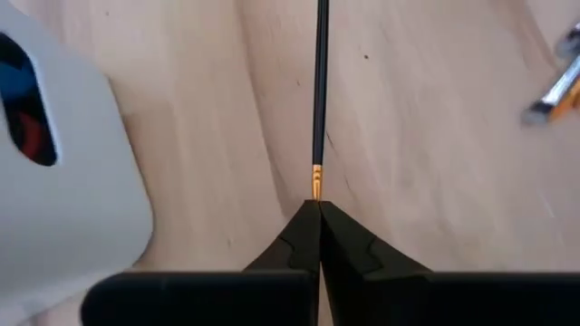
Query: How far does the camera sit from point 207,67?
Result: 16.3 centimetres.
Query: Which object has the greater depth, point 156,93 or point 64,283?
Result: Point 156,93.
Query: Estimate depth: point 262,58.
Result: 15.8 centimetres.
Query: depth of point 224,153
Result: 15.2 centimetres.
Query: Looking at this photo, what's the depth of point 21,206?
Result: 9.0 centimetres.
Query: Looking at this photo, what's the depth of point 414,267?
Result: 6.0 centimetres.
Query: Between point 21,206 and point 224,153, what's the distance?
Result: 8.1 centimetres.
